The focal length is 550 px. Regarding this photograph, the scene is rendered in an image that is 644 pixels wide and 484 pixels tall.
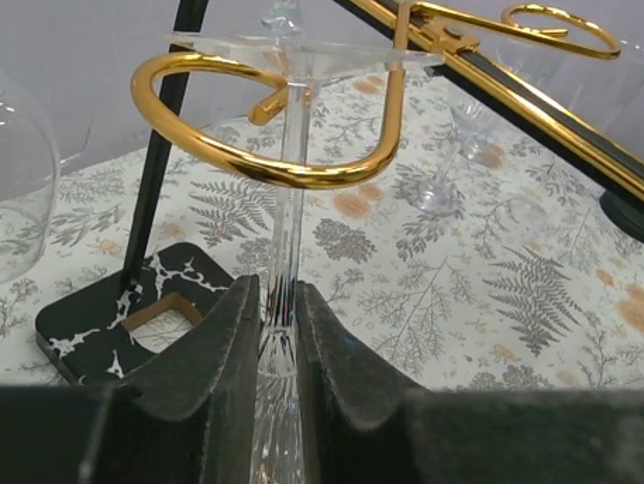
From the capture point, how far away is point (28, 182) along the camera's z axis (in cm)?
26.1

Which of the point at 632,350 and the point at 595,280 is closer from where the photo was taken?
the point at 632,350

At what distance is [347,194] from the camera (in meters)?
0.59

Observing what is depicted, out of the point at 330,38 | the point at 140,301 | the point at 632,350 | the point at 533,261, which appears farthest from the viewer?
the point at 330,38

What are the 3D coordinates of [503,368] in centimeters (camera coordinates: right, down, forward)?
(15.1, 10.5, 47.5)

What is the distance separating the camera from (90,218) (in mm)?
454

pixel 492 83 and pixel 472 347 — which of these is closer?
pixel 492 83

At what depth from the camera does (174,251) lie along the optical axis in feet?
1.41

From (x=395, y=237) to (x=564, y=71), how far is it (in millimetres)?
303

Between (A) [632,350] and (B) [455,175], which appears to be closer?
(A) [632,350]

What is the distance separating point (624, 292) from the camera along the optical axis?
2.013 feet

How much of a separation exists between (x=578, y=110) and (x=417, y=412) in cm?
62.9

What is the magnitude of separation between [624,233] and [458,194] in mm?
227

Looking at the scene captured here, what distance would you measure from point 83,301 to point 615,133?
878 mm

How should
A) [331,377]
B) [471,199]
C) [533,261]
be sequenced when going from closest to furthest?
[331,377] < [533,261] < [471,199]

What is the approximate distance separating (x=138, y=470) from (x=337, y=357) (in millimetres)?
54

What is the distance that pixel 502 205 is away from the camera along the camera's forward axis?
0.67m

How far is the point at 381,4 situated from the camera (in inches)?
7.65

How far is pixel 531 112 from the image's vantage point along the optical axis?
0.18 meters

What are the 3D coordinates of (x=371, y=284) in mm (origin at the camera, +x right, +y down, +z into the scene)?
(43, 37, 500)

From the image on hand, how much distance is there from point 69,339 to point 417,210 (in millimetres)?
386

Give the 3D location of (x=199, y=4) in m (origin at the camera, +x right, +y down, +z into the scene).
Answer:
(-0.057, -0.111, 0.251)

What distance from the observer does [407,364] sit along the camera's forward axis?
0.45 m
